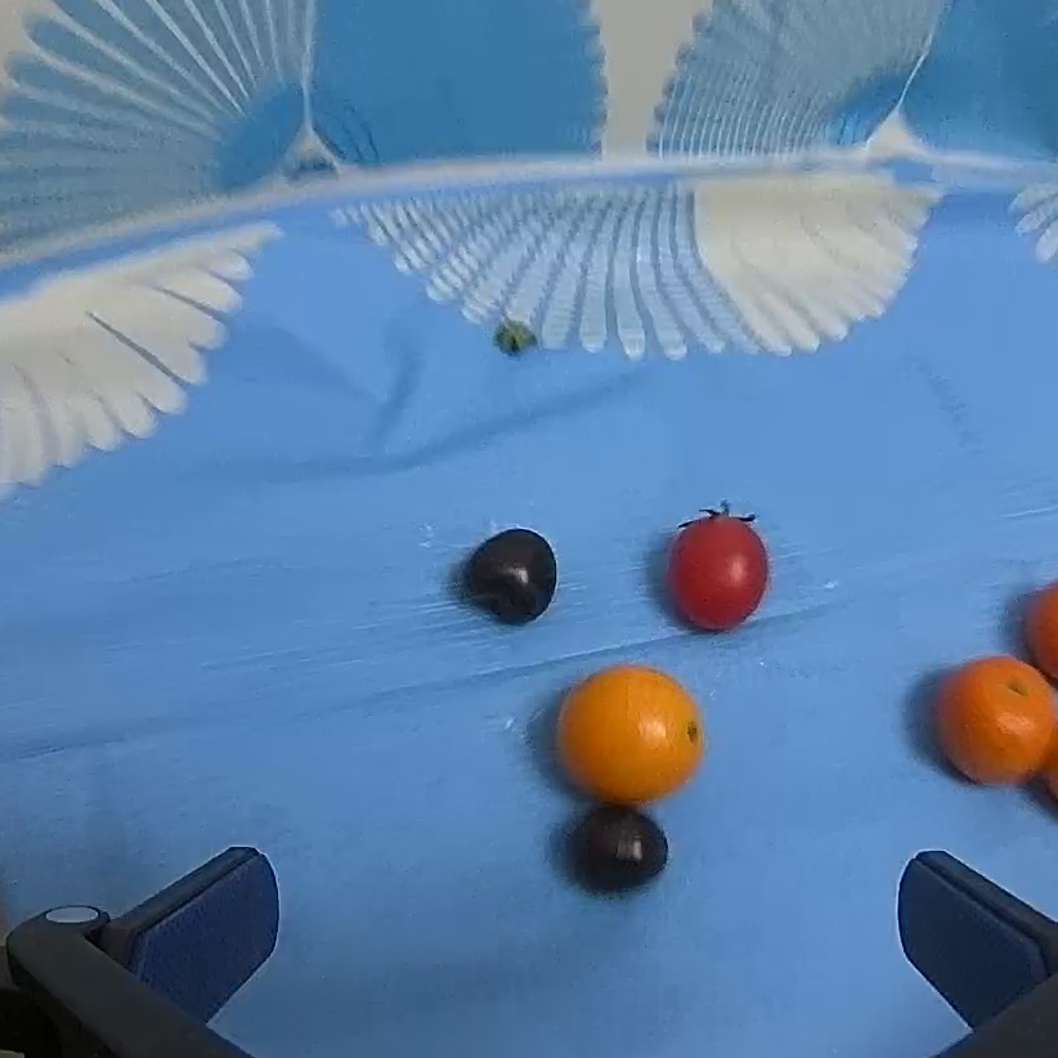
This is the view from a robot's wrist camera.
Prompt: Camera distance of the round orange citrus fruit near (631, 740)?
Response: 9.3 inches.

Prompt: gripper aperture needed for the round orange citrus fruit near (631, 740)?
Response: 1.5 inches.

